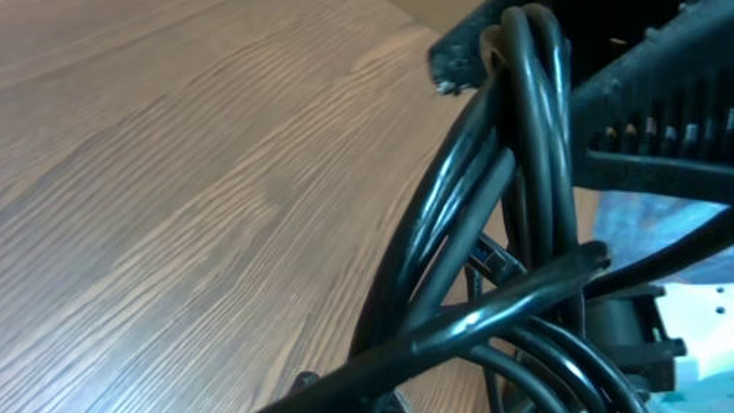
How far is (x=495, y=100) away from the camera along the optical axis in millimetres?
96

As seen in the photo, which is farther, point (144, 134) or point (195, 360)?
point (144, 134)

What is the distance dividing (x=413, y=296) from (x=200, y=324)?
1.177 feet

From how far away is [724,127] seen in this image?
12.1 cm

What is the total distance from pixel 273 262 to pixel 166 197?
123 millimetres

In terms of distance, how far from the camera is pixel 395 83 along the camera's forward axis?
0.740 metres

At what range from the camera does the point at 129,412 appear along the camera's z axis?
0.341 meters

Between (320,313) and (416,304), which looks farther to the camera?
(320,313)

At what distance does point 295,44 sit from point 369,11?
0.673ft

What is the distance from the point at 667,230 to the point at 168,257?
0.894m

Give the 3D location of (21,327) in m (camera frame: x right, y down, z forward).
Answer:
(-0.262, 0.091, 0.347)

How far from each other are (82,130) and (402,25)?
0.572 m

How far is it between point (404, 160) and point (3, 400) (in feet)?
1.579

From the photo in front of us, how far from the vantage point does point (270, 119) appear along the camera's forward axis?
58.7 centimetres

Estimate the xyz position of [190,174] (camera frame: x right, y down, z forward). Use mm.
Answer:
(-184, -33, 492)

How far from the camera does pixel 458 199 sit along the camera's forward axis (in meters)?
0.091

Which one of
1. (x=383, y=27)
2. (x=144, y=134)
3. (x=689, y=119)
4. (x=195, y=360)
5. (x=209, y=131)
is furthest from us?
(x=383, y=27)

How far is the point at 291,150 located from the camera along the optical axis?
569mm

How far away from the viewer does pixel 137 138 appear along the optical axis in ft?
1.619

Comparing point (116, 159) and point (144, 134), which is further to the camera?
point (144, 134)

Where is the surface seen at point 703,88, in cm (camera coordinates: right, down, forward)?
(7.9, -2.8, 11.5)

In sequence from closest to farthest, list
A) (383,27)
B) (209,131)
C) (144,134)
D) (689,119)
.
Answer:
(689,119)
(144,134)
(209,131)
(383,27)

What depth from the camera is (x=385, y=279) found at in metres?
0.088
